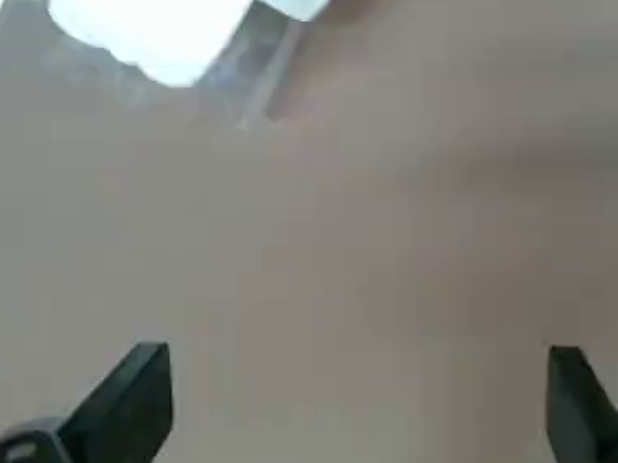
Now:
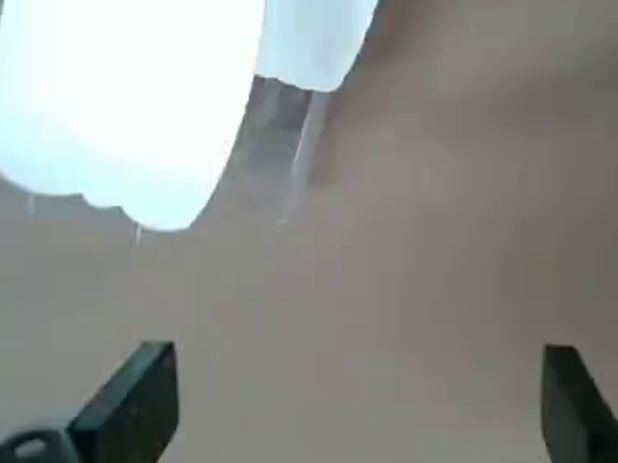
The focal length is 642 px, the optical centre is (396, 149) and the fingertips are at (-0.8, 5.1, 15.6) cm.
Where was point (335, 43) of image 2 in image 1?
out of view
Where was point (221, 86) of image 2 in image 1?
out of view
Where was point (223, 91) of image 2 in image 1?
out of view
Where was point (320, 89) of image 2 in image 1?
[296, 17]
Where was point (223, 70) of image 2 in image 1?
out of view
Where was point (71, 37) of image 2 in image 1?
out of view
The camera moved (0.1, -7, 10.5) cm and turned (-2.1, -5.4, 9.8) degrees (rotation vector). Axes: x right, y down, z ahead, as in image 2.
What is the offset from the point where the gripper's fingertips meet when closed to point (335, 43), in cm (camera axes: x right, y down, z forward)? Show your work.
Match in image 1: out of view, so can't triangulate
Depth ≈ 36.1 cm
Right of the camera = (x - centre x) * depth / focal length = (335 - 396) * 36.1 / 642 = -3.4 cm
Down from the camera = (y - centre y) * depth / focal length = (43 - 149) * 36.1 / 642 = -6.0 cm
From the fingertips = (right, down, depth) - fingertips = (-3.4, -6.0, 36.1) - (-0.8, 5.1, 15.6) = (-2.6, -11.1, 20.5) cm
Between the fingers? no
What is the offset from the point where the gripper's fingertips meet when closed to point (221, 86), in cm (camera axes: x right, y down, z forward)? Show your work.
Match in image 1: out of view, so can't triangulate
Depth ≈ 28.8 cm
Right of the camera = (x - centre x) * depth / focal length = (221 - 396) * 28.8 / 642 = -7.9 cm
Down from the camera = (y - centre y) * depth / focal length = (86 - 149) * 28.8 / 642 = -2.8 cm
From the fingertips = (right, down, depth) - fingertips = (-7.9, -2.8, 28.8) - (-0.8, 5.1, 15.6) = (-7.1, -7.9, 13.2) cm
Between the fingers? no
